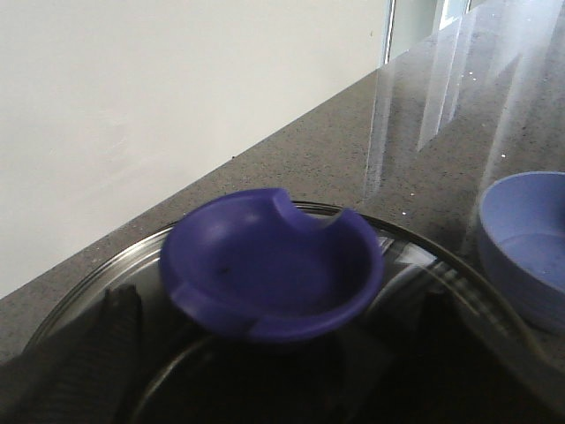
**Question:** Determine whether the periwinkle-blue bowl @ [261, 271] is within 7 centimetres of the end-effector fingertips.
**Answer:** yes

